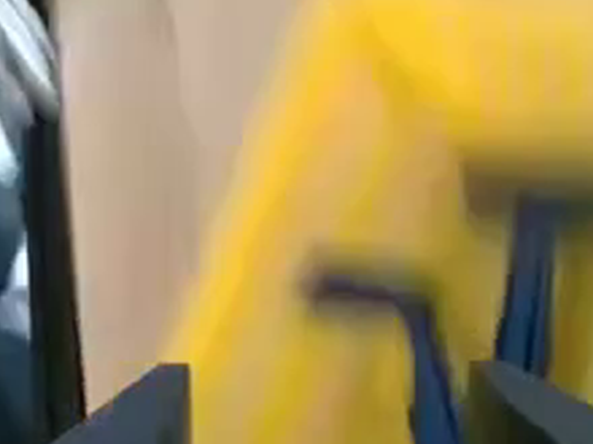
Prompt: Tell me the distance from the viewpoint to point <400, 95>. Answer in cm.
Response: roughly 17.8 cm

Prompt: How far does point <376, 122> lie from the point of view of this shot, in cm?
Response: roughly 17.6 cm

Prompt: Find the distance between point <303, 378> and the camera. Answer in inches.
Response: roughly 7.1 in

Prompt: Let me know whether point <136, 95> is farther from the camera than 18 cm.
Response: yes

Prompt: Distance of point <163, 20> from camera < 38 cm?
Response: yes

